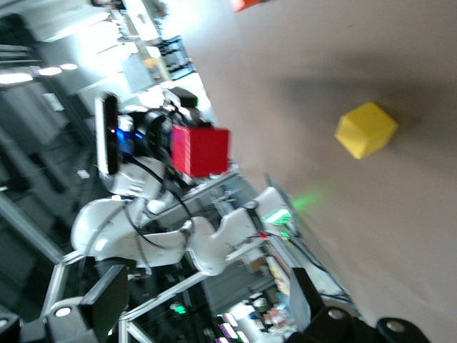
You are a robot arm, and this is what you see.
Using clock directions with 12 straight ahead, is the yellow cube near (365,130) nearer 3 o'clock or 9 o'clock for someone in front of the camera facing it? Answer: 9 o'clock.
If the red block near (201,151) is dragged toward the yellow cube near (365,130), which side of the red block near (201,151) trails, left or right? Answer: Left.
